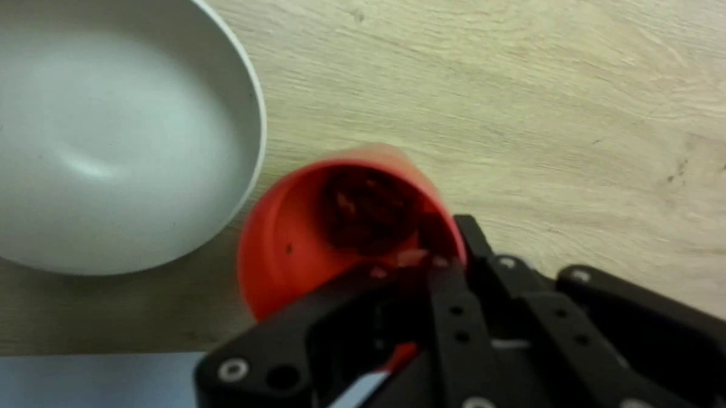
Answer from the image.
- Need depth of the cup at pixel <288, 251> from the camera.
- The cup at pixel <288, 251> sits about 0.175 meters away.
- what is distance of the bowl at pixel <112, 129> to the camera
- The camera is 0.248 meters from the bowl at pixel <112, 129>.
